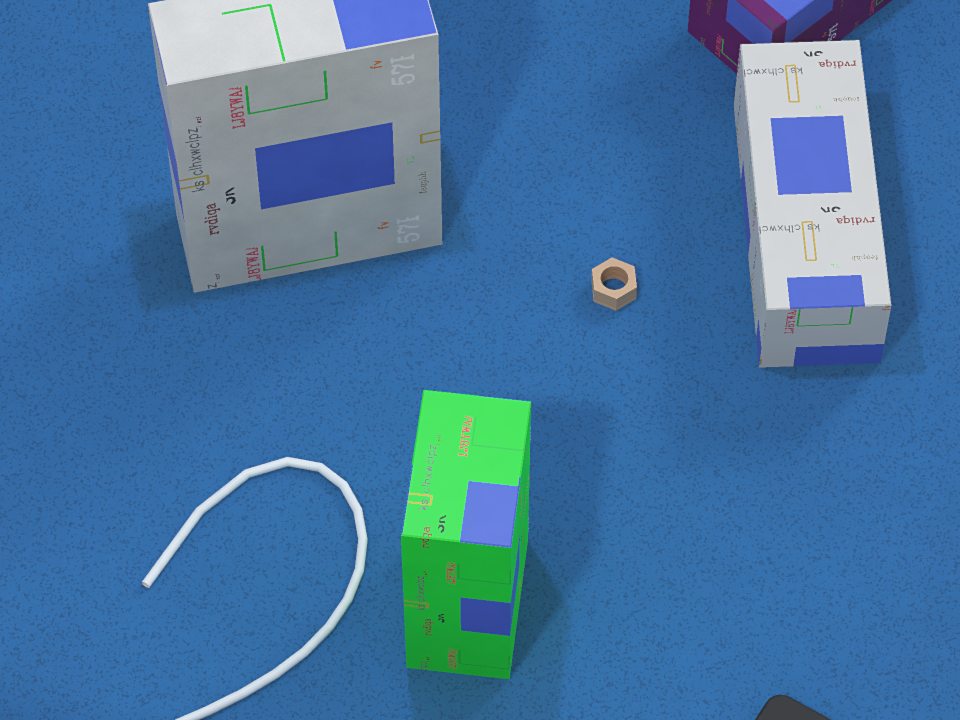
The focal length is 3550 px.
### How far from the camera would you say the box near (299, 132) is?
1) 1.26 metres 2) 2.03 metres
2

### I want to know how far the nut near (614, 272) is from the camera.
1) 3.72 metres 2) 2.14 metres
2

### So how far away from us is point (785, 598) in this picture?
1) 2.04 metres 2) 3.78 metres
1

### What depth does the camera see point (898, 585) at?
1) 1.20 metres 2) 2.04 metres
2

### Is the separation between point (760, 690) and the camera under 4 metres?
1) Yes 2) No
1

